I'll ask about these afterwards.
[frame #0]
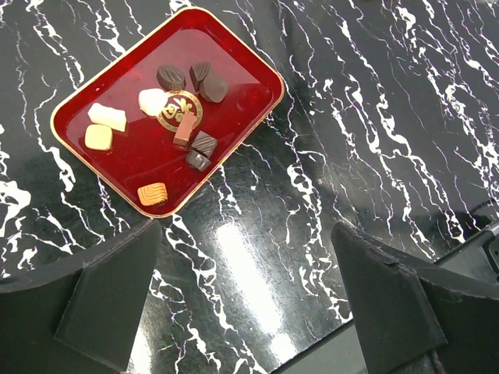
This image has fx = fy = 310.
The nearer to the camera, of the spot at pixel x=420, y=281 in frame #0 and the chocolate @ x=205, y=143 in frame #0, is the spot at pixel x=420, y=281 in frame #0.
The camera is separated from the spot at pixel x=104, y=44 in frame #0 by 36.2 cm.
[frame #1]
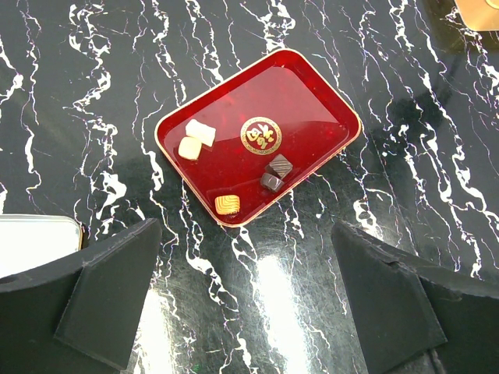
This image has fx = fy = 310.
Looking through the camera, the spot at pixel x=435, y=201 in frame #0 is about 43.2 cm away.
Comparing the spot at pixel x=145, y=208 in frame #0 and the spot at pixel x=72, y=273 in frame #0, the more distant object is the spot at pixel x=145, y=208 in frame #0.
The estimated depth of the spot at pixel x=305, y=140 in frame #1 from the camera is 41.1 cm.
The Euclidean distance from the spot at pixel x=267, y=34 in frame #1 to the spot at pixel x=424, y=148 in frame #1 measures 28.6 cm.
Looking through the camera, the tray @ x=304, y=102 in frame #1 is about 42.8 cm away.
